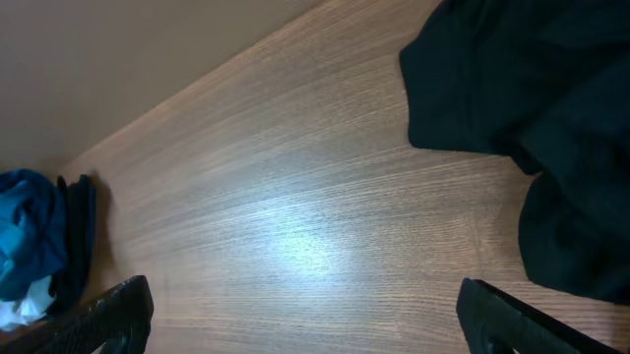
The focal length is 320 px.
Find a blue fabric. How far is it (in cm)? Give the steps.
Location: (31, 201)
Edge pixels: (33, 172), (33, 280)
Size in the image = 280 - 172 = 108 px
True size ~ 20.2 cm
Depth = focal length * true size / size in the image = 320 * 20.2 / 108 = 59.9 cm
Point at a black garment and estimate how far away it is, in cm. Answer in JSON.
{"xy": [515, 64], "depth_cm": 23.3}
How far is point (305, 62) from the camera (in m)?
0.396
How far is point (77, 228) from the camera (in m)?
0.638
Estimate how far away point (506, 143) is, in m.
0.229
